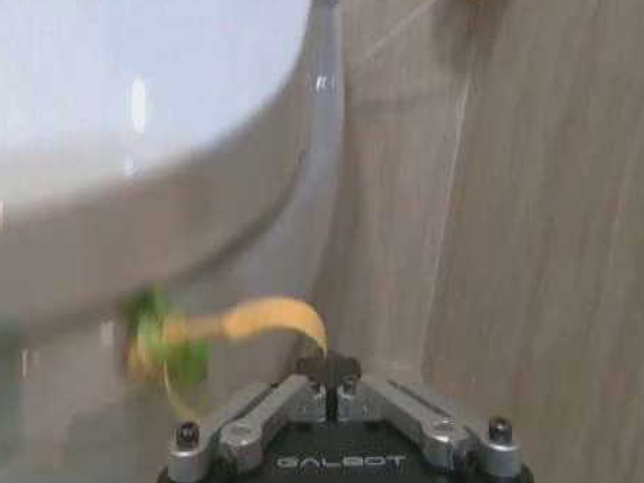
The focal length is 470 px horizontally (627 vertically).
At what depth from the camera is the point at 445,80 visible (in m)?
0.793

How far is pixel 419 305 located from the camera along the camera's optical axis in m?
0.885

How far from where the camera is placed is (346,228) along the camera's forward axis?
33.73 inches

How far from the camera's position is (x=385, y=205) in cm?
84.6

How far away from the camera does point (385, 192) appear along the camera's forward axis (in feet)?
2.763

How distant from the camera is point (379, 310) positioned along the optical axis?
2.921 feet

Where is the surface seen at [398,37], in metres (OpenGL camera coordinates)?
(0.129, 0.257, -0.782)

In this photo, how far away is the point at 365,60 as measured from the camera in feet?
2.609

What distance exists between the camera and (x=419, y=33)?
77.8cm

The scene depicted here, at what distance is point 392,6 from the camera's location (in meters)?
0.772
